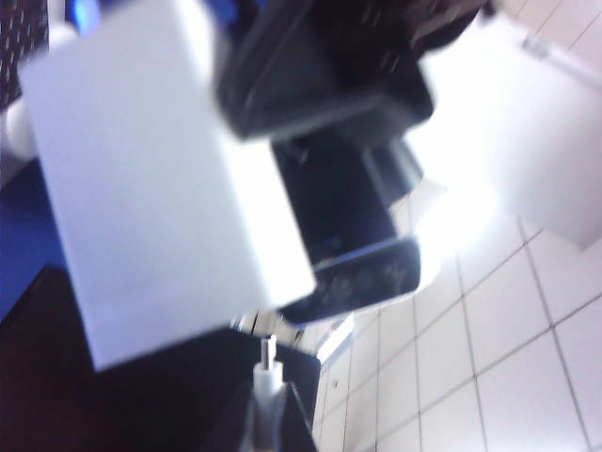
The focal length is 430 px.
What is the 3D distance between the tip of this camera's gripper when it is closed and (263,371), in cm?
0.9

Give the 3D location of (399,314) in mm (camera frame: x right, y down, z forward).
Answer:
(750, 730, 3458)

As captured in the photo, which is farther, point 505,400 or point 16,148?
point 505,400

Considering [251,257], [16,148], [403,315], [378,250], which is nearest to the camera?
[251,257]

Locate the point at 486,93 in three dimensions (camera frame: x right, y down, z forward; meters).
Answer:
(0.965, -0.700, 2.301)

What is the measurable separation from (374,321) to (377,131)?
3824 millimetres

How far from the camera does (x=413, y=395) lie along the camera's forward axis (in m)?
2.805

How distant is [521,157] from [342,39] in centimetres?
255.6

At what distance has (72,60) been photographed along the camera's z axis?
0.319 ft

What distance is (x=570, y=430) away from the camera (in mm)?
1752

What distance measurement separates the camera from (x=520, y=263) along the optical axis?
245.5 centimetres

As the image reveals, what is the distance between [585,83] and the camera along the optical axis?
200.5 cm

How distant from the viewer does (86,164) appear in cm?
9.4

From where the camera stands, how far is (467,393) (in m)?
2.381

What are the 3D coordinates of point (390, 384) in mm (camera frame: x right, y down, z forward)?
(608, 1152, 3092)

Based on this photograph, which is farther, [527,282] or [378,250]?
[527,282]

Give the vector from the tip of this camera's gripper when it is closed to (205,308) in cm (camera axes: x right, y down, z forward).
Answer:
(-1.1, -2.0, -0.9)

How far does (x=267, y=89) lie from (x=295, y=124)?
0.035ft

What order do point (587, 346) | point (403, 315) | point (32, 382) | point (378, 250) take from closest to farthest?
point (378, 250)
point (32, 382)
point (587, 346)
point (403, 315)

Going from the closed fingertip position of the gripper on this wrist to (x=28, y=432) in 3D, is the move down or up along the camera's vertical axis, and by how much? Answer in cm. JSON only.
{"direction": "down", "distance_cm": 16.0}

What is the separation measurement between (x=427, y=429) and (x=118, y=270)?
281.5cm

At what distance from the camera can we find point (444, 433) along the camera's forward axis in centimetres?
238.7

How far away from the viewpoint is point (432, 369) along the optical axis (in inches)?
108.35

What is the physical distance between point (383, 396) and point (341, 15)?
3.297 m

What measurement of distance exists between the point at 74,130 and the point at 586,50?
3233 millimetres

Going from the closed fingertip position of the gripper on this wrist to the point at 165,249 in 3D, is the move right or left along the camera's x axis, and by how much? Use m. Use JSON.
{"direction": "left", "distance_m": 0.021}

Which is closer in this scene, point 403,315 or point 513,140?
point 513,140
